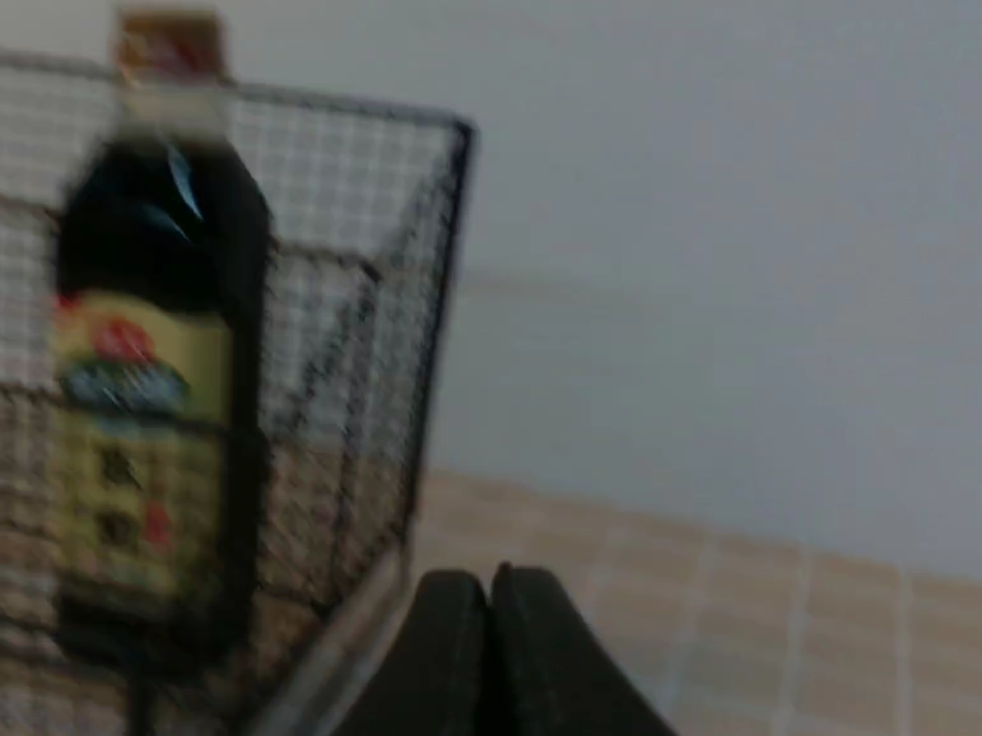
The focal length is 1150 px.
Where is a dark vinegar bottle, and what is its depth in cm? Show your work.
Pixel: (164, 222)
Endpoints: (56, 375), (258, 378)
Size in the image = sqrt((258 - 56)^2 + (378 - 375)^2) = 202 px
Actual size ≈ 6.6 cm
Depth = focal length * actual size / size in the image = 1150 * 6.6 / 202 = 37.6 cm
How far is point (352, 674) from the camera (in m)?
0.494
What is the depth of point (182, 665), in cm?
39.6
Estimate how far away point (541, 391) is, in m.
0.642
